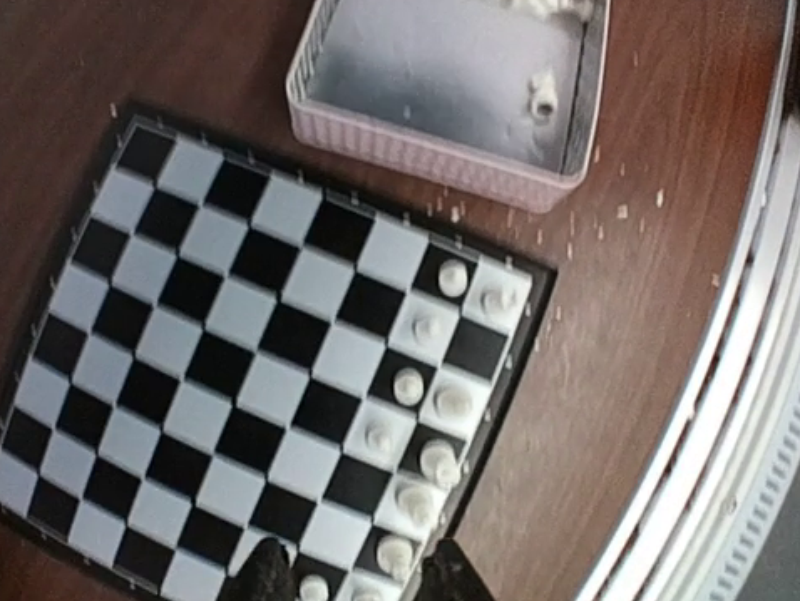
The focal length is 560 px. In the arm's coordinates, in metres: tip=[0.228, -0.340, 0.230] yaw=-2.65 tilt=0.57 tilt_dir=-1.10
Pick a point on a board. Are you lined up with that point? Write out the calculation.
Board: pixel (223, 335)
Where the gripper would land: (353, 425)
Gap right in the image ≈ -0.072 m
Gap up in the image ≈ 0.049 m
Image right, in the arm's axes = (cos(yaw), sin(yaw)) = (cos(-2.65), sin(-2.65)) = (-0.882, -0.472)
Image up, in the arm's axes = (-sin(yaw), cos(yaw)) = (0.472, -0.882)
Move = gap right × image right + gap up × image up = -0.072 × (-0.882, -0.472) + 0.049 × (0.472, -0.882) = (0.087, -0.009) m
Target = tip + move = (0.228, -0.340) + (0.087, -0.009) = (0.315, -0.349) m
Length of the move = √(0.087² + (-0.009)²) = 0.087 m
Lined up (within 0.02 m)? 0.087 ≥ 0.02, so no
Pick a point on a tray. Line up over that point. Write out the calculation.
Tray: pixel (446, 5)
Where the gripper would land: (353, 425)
Gap right in the image ≈ 0.061 m
Gap up in the image ≈ 0.269 m
Image right, in the arm's axes = (cos(yaw), sin(yaw)) = (cos(-2.65), sin(-2.65)) = (-0.882, -0.472)
Image up, in the arm's axes = (-sin(yaw), cos(yaw)) = (0.472, -0.882)
Move = gap right × image right + gap up × image up = 0.061 × (-0.882, -0.472) + 0.269 × (0.472, -0.882) = (0.073, -0.266) m
Target = tip + move = (0.228, -0.340) + (0.073, -0.266) = (0.301, -0.606) m
Length of the move = √(0.073² + (-0.266)²) = 0.276 m
Lined up to begin with (within 0.02 m)? 0.276 ≥ 0.02, so no
